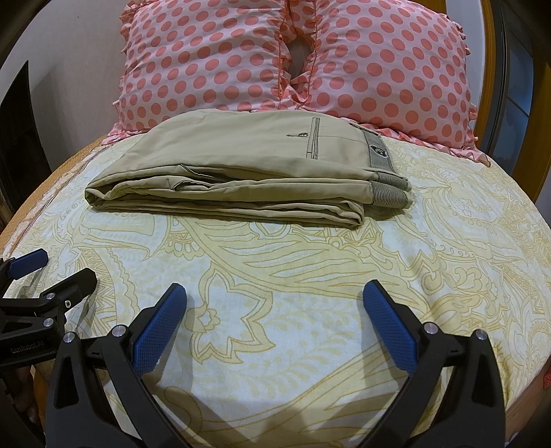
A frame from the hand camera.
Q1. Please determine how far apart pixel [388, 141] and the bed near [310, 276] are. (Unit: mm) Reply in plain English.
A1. About 302 millimetres apart.

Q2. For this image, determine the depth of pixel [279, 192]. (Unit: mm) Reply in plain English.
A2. Around 153 millimetres.

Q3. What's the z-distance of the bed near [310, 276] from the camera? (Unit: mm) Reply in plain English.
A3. The bed near [310, 276] sits about 123 millimetres away.

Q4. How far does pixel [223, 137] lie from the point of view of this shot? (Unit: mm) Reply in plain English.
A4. It's roughly 248 millimetres from the lens.

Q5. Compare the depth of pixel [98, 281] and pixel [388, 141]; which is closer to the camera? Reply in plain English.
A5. Should be pixel [98, 281].

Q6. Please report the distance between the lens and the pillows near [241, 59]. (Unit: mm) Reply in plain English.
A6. Maybe 322 millimetres.

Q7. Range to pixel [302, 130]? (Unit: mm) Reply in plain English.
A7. Around 249 millimetres.

